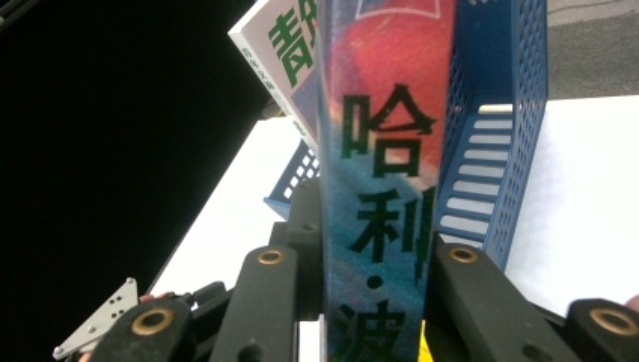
Of the point at <514, 276> and the point at <400, 306>, nearest the camera position is the point at <400, 306>.
The point at <68, 153> has a depth from the camera of 1.071m.
The point at <514, 276> and the point at <204, 112> sit about 1.398m from each other.
